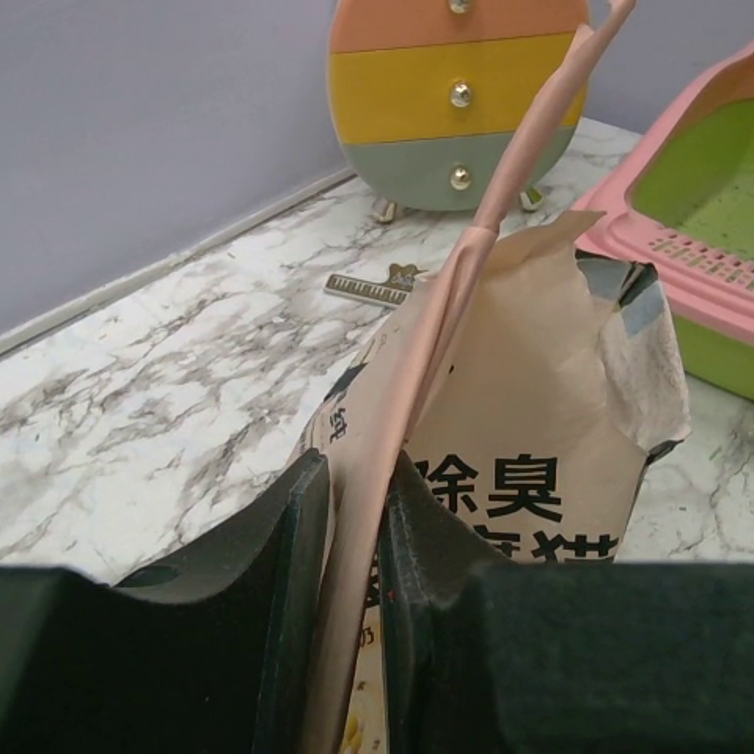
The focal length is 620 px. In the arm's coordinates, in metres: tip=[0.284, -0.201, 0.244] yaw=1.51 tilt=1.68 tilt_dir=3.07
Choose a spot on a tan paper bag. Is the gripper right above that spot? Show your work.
Tan paper bag: pixel (523, 376)
Spot straight below the gripper: (351, 461)
Error right in the picture ≈ 0.046 m
Error up in the picture ≈ 0.026 m
Picture right, in the arm's axes = (cos(yaw), sin(yaw)) = (cos(1.51), sin(1.51)) = (0.061, 0.998)
Picture up, in the arm's axes = (-sin(yaw), cos(yaw)) = (-0.998, 0.061)
Move = error right × picture right + error up × picture up = 0.046 × (0.061, 0.998) + 0.026 × (-0.998, 0.061) = (-0.023, 0.047) m
Target = tip + move = (0.284, -0.201) + (-0.023, 0.047) = (0.261, -0.154) m
Distance to move = √((-0.023)² + 0.047²) = 0.052 m
Lined up (within 0.02 m)? 0.052 ≥ 0.02, so no
